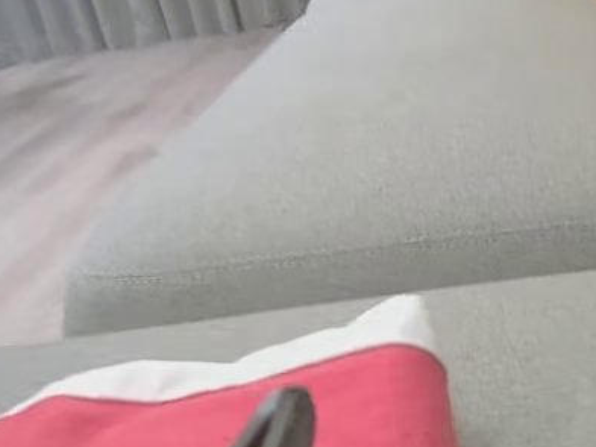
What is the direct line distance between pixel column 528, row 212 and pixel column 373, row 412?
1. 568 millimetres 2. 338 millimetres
2
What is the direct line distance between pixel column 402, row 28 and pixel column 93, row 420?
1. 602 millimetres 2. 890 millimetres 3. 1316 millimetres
2
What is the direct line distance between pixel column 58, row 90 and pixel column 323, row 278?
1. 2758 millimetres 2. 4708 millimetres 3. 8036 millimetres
1
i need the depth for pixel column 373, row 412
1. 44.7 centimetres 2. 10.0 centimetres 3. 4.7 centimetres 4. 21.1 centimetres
4
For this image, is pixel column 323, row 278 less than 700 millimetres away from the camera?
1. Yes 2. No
1
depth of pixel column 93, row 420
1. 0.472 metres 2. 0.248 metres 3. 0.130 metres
2
